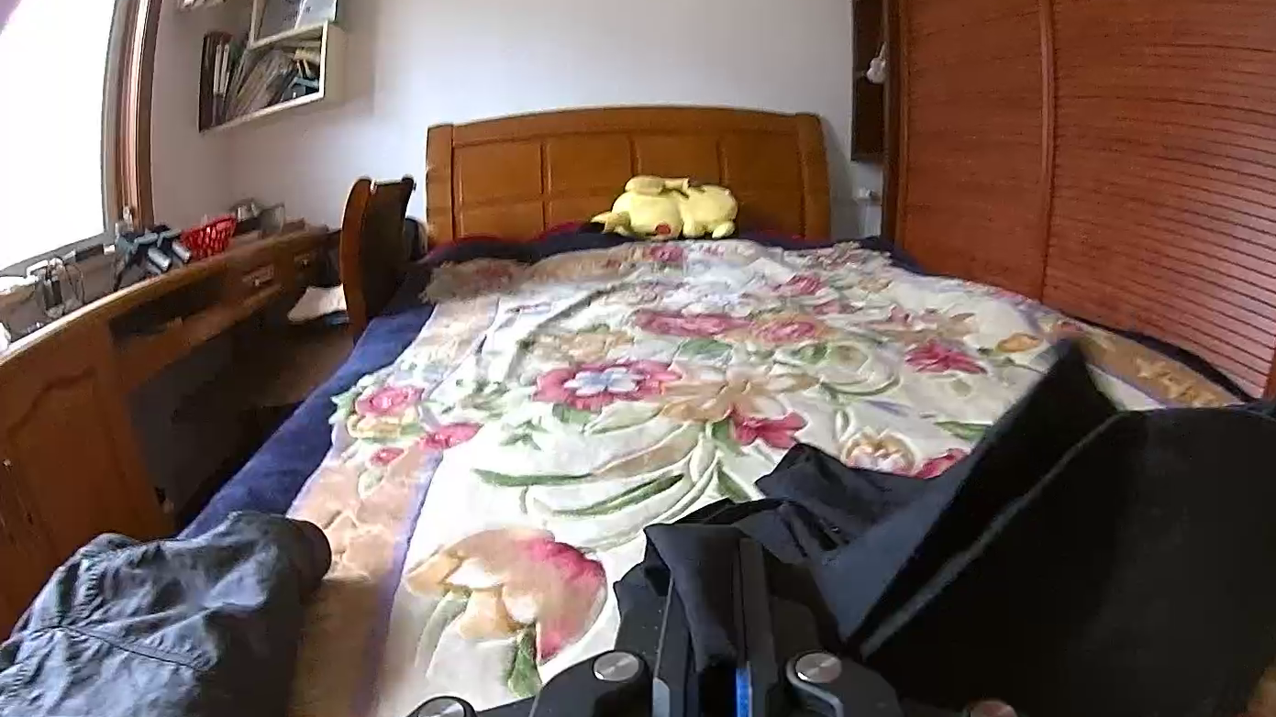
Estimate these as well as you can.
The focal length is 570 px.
The yellow plush toy: how long, in meters? Just the number.
Answer: 0.36
From this vantage point, how far off is the headboard at pixel x=502, y=177, in meters? Just the number.
Answer: 1.58
What is the distance between the camera and the yellow plush toy, in meters? Just the number.
Answer: 1.57
What distance separates the yellow plush toy at pixel x=654, y=206 from the headboard at pixel x=502, y=177, in meters? Just the number.
Answer: 0.52
